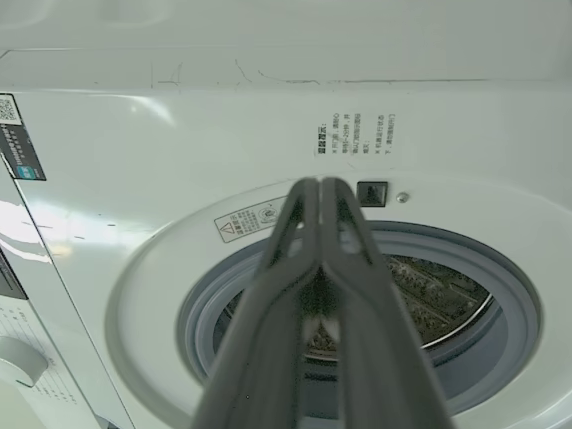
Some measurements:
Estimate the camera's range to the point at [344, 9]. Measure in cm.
around 36.8 centimetres
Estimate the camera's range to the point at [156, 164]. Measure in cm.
around 32.6 centimetres
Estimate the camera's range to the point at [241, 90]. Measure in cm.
around 28.6 centimetres
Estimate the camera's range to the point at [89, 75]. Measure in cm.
around 30.0 centimetres
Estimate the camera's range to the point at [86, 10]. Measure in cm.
around 38.1 centimetres
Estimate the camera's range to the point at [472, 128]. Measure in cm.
around 29.4 centimetres
